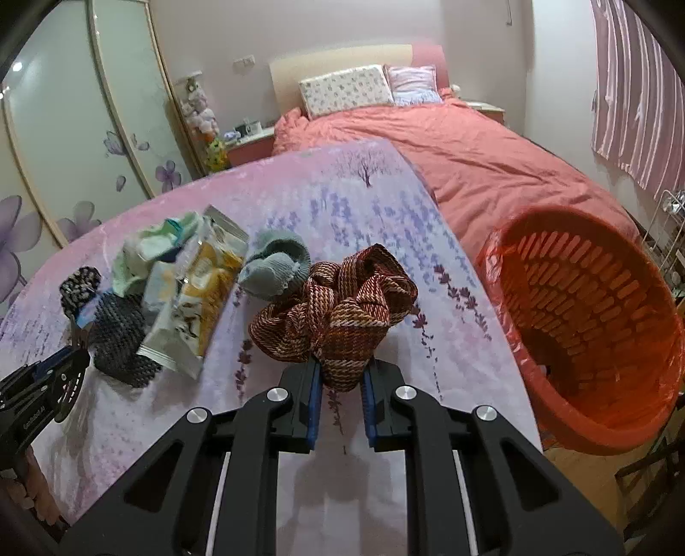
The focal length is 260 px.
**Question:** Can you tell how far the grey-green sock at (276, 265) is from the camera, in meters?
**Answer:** approx. 0.13 m

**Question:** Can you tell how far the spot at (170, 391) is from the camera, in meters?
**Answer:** approx. 0.15 m

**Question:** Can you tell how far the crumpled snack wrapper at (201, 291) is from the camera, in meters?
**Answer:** approx. 0.17 m

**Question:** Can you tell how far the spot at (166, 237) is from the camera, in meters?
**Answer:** approx. 0.23 m

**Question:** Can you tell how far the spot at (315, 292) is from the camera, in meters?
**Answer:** approx. 0.12 m

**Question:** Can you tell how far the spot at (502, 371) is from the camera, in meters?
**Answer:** approx. 0.13 m

